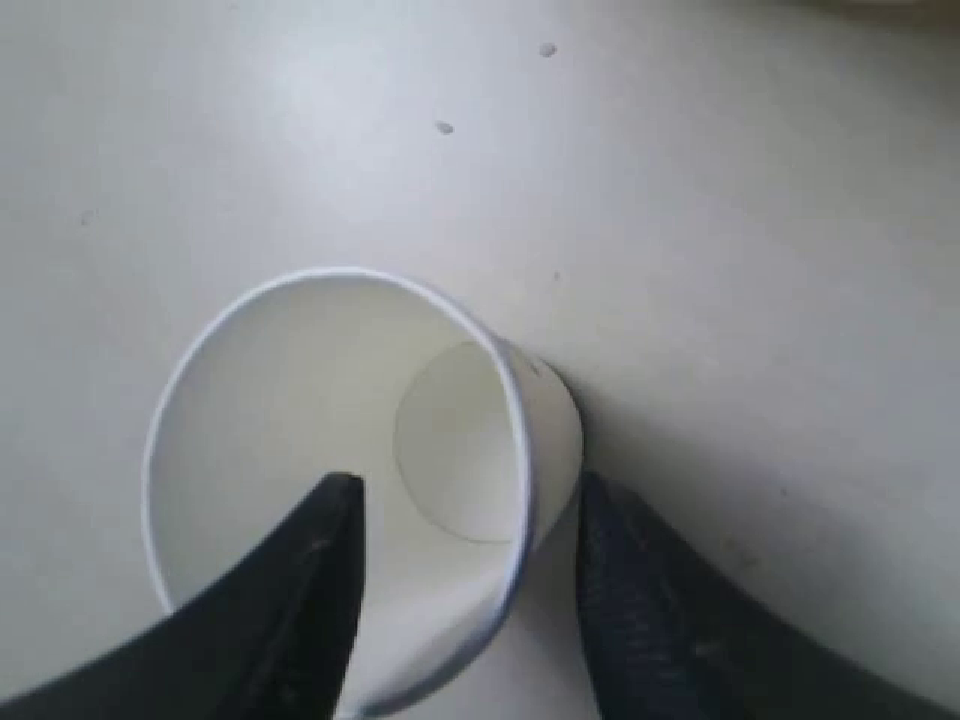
the paper cup at pixel (302, 405) left/right of gripper: Left
approach-axis distance from the gripper tips to the paper cup at pixel (302, 405): 4.6cm
